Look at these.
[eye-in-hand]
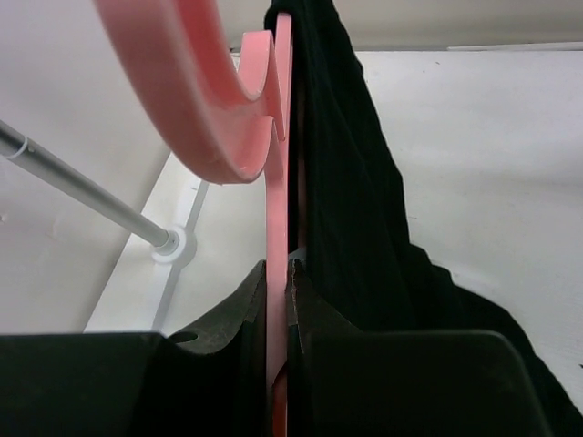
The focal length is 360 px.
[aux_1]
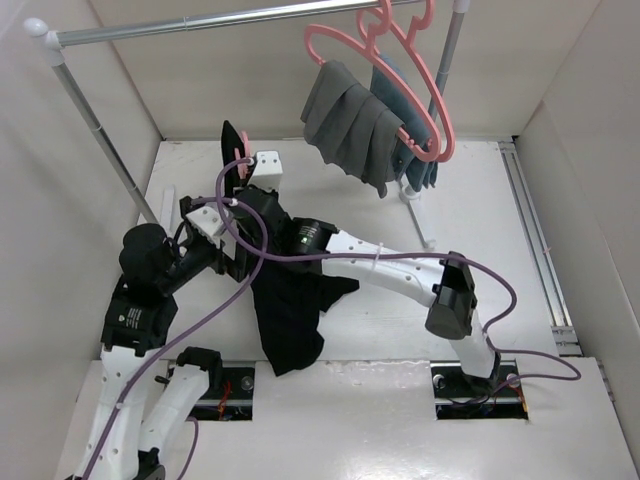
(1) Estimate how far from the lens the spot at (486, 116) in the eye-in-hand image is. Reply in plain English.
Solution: Around 45.9 centimetres.
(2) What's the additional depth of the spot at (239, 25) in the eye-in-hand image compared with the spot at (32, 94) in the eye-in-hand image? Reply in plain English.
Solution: The spot at (239, 25) in the eye-in-hand image sits 23.0 centimetres further back.
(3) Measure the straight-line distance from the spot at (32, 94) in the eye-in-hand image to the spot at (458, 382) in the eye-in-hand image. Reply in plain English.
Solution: It's about 50.0 centimetres.
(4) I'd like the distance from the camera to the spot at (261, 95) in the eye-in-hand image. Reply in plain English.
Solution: 11.0 centimetres, roughly.
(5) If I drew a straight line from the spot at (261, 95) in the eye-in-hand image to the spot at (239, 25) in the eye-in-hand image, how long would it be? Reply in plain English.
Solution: My estimate is 60.5 centimetres.
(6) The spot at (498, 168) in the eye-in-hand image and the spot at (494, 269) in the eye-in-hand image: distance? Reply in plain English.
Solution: It comes to 12.7 centimetres.
